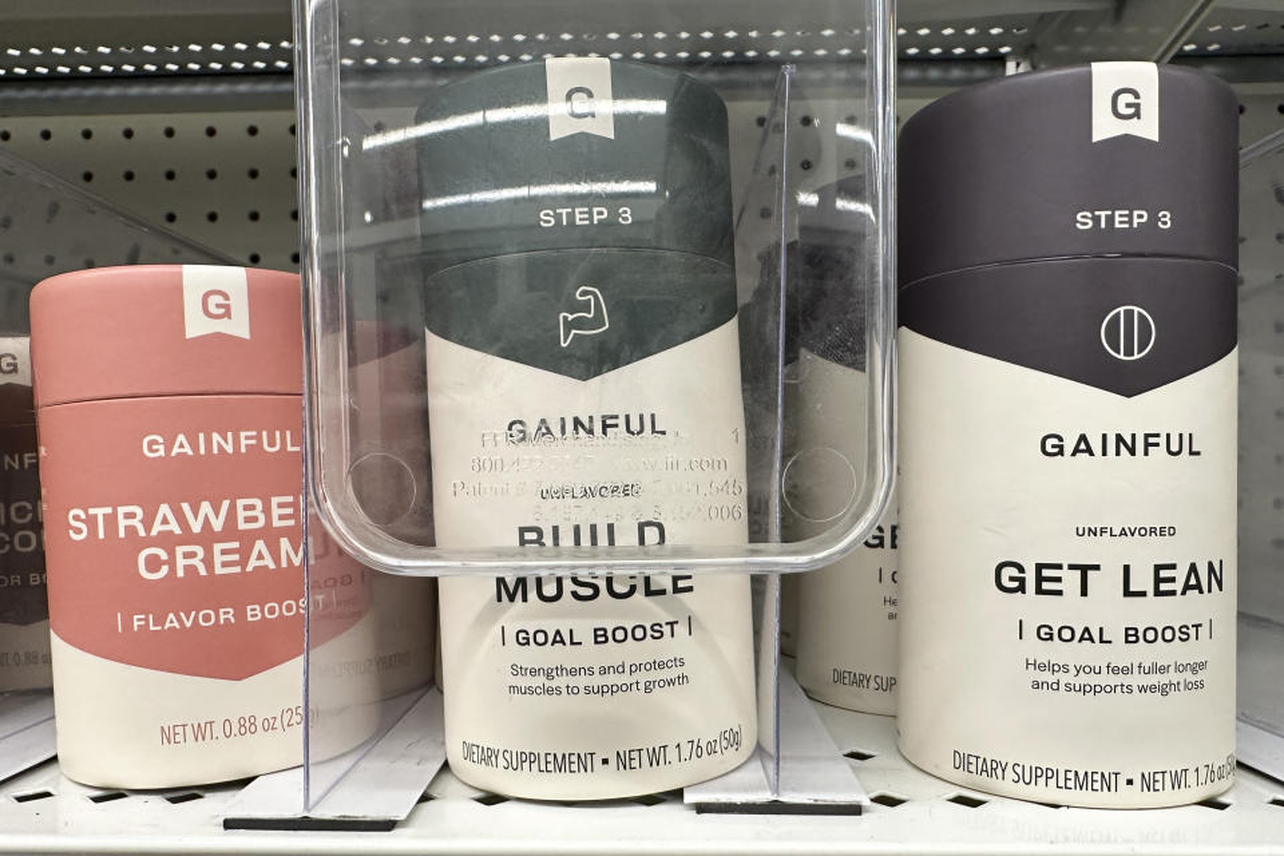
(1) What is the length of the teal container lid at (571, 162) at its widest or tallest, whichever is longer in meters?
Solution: 0.060 m.
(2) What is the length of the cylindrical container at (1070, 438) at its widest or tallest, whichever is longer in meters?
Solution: 0.141 m.
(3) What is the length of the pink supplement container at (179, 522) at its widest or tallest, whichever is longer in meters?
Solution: 0.107 m.
